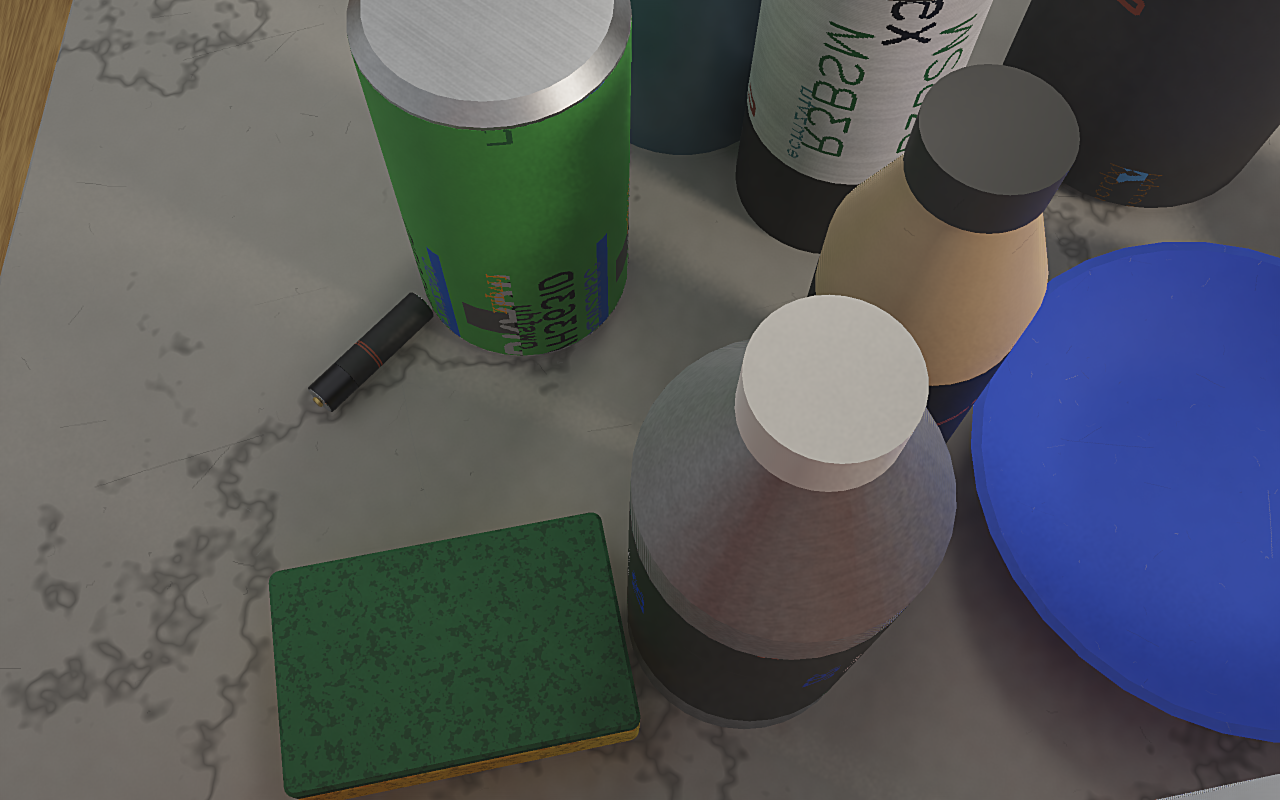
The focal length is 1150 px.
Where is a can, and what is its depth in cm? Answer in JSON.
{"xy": [506, 157], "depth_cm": 26.4}
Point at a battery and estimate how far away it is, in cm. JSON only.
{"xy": [370, 352], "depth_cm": 35.0}
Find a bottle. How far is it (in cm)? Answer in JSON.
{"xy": [958, 227], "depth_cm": 22.0}
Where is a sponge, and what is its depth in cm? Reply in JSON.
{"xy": [449, 659], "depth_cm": 29.7}
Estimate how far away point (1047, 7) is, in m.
0.356
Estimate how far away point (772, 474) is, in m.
0.196
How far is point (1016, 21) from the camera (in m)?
0.421
